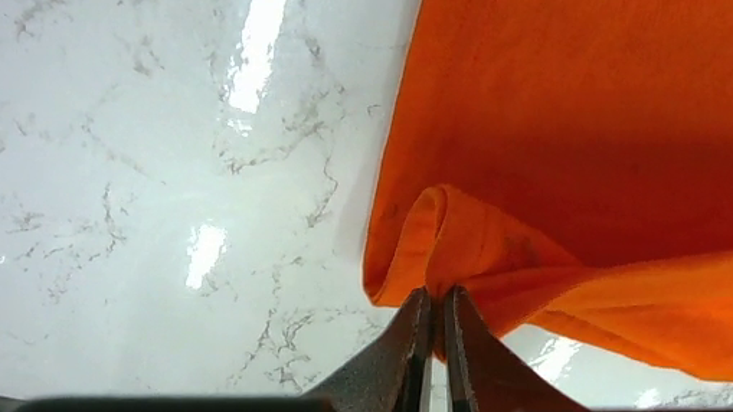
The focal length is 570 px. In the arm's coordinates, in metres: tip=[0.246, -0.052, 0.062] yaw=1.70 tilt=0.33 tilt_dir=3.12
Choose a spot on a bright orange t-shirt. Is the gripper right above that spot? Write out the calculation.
Bright orange t-shirt: at (641, 144)
Where the gripper would land: (431, 219)
Gap right in the picture ≈ 0.069 m
Gap up in the picture ≈ 0.020 m
Picture right, in the arm's axes = (cos(yaw), sin(yaw)) = (cos(1.70), sin(1.70)) = (-0.129, 0.992)
Picture up, in the arm's axes = (-sin(yaw), cos(yaw)) = (-0.992, -0.129)
Move = gap right · picture right + gap up · picture up = 0.069 · (-0.129, 0.992) + 0.020 · (-0.992, -0.129) = (-0.029, 0.066) m
New position = tip + move = (0.246, -0.052) + (-0.029, 0.066) = (0.217, 0.014) m
Distance to move = √((-0.029)² + 0.066²) = 0.072 m
Lined up (within 0.02 m)? 0.072 ≥ 0.02, so no
